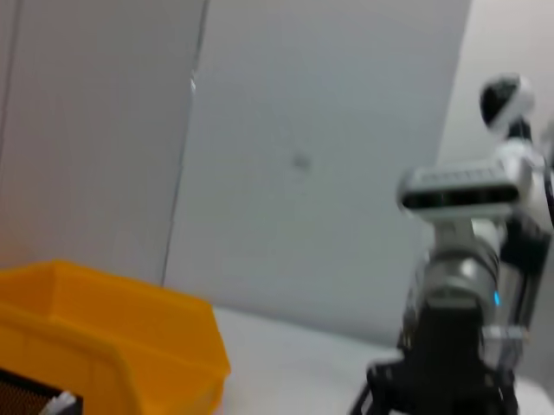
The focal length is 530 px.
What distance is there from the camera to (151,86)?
714mm

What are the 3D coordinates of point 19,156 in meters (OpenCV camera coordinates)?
(-0.240, -0.052, 0.508)

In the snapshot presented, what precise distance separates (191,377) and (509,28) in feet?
6.497

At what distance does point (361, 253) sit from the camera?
81.2 centimetres

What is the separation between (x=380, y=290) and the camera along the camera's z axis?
81.5cm

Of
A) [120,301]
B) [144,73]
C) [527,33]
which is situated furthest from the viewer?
[527,33]

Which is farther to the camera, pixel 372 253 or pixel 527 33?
pixel 527 33

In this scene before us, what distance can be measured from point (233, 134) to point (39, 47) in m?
0.363

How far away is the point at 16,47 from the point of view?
0.476 meters

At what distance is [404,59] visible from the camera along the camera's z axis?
0.764m

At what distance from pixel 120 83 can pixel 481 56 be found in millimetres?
1785

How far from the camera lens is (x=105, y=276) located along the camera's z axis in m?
0.539

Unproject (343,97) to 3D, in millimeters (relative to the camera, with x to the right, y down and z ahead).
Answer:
(107, -168, 786)

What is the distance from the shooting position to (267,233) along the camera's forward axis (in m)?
0.837

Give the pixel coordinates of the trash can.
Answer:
(112,337)

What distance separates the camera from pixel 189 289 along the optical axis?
2.875ft

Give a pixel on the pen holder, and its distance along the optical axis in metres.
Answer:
(27,398), 0.334 metres

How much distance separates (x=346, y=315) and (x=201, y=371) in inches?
14.89

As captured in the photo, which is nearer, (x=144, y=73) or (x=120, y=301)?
(x=120, y=301)
